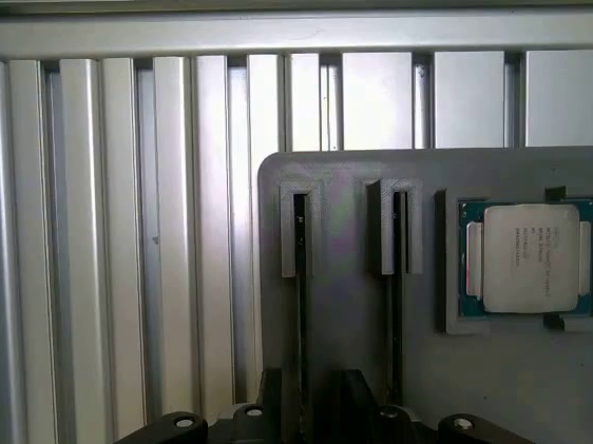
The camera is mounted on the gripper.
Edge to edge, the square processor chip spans 0.05 metres.
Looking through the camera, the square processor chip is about 0.16 metres away.
